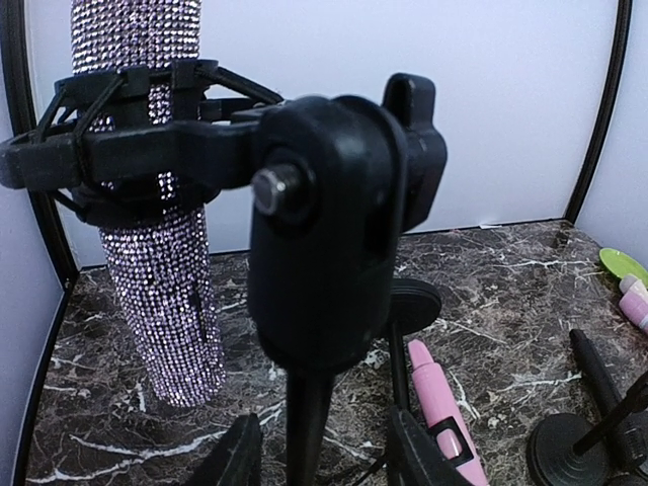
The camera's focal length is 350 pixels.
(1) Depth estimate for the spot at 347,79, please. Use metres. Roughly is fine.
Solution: Approx. 0.47 m.
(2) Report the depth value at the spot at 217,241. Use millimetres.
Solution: Approx. 554 mm.
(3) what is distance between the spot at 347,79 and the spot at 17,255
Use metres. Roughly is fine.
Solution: Approx. 0.54 m.
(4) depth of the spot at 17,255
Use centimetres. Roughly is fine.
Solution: Approx. 35 cm.
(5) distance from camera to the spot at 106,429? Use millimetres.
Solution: Approx. 274 mm.
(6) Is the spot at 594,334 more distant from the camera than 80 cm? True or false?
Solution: False.
